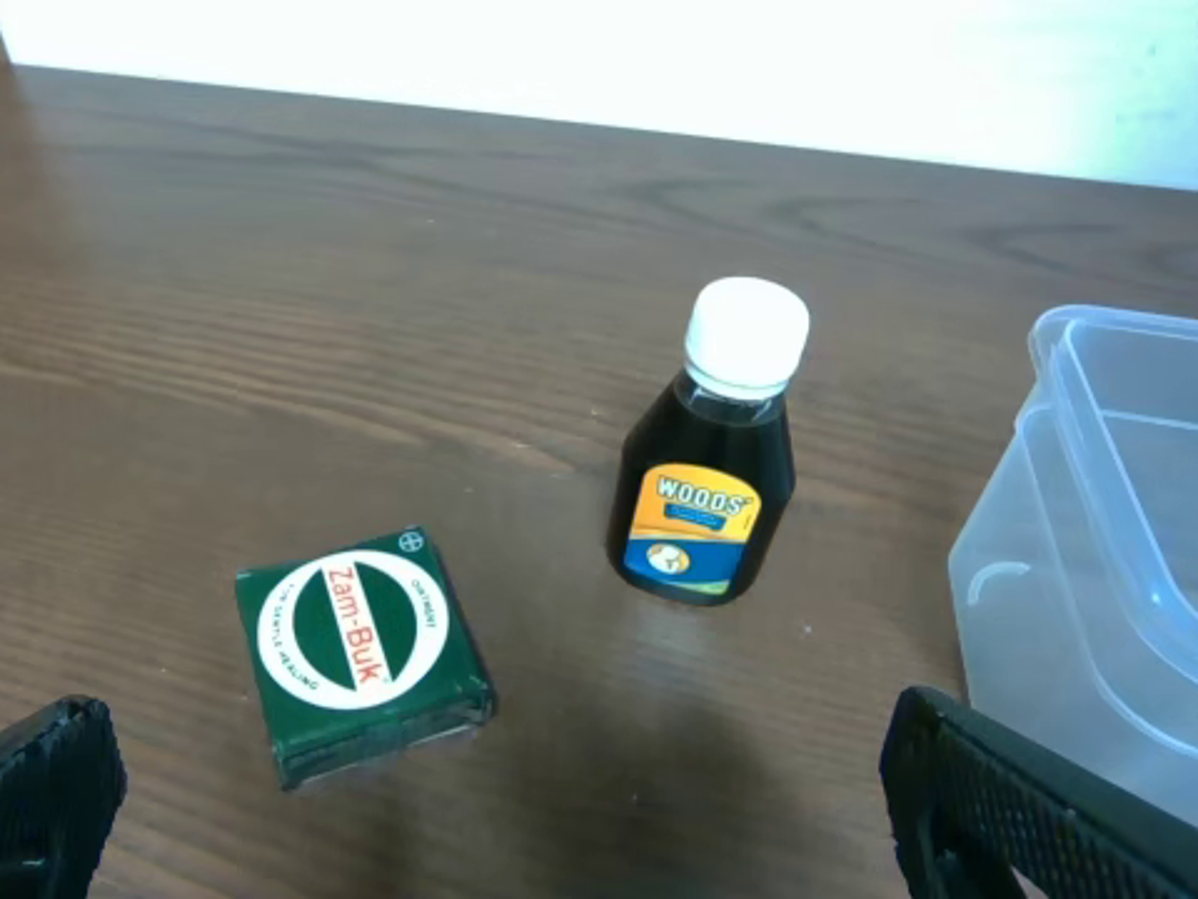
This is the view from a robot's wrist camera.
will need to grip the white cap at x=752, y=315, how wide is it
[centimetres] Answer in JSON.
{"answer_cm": 3.0}
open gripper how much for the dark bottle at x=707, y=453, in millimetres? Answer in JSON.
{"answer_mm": 46}
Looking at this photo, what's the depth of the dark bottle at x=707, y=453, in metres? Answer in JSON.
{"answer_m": 0.236}
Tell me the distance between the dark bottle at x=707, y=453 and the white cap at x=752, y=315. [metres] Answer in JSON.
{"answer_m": 0.043}
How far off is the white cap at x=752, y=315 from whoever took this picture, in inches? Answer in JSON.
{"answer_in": 8.4}
